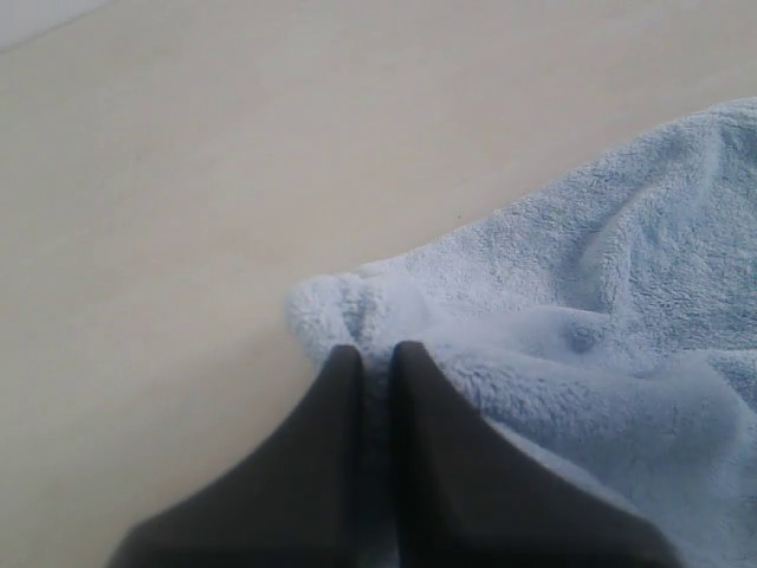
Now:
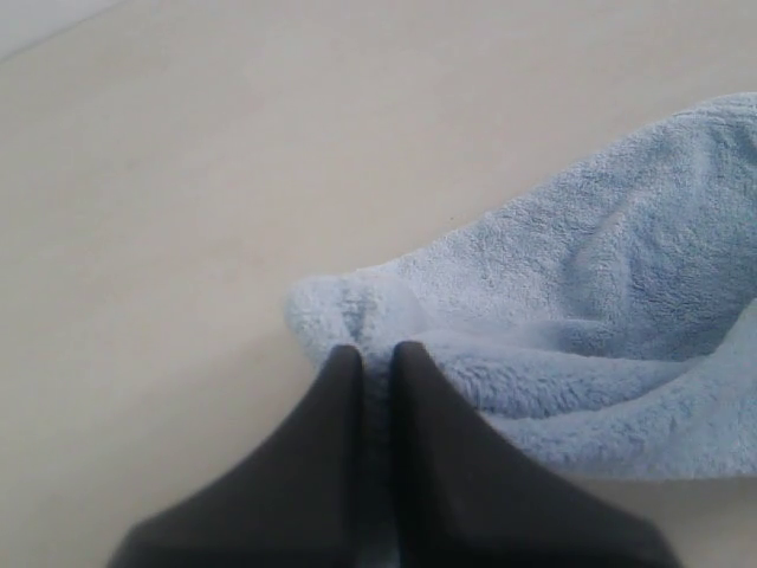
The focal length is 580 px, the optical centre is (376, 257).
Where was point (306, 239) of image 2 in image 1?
[313, 231]
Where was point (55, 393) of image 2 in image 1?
[59, 379]
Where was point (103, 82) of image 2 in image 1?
[113, 69]
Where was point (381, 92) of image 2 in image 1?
[391, 86]
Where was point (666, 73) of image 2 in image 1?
[678, 73]
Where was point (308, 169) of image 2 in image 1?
[316, 162]
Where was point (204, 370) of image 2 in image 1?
[208, 360]
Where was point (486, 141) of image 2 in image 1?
[496, 137]
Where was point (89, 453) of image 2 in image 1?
[92, 439]
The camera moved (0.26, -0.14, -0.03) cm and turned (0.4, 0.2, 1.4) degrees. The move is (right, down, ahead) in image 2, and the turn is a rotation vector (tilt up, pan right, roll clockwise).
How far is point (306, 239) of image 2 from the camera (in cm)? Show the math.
In image 1: (313, 231)
Lens distortion: small
With the camera's turn undone = (313, 231) rotated by (-0.4, -0.2, -1.4) degrees = (310, 237)
Parallax in x = 310 - 306 = 4 px, too small to triangulate
Depth ~ 40.1 cm
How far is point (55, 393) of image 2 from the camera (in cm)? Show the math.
In image 1: (59, 379)
Lens distortion: small
With the camera's turn undone = (59, 379) rotated by (-0.4, -0.2, -1.4) degrees = (59, 391)
Parallax in x = 59 - 55 = 4 px, too small to triangulate
Depth ~ 39.2 cm
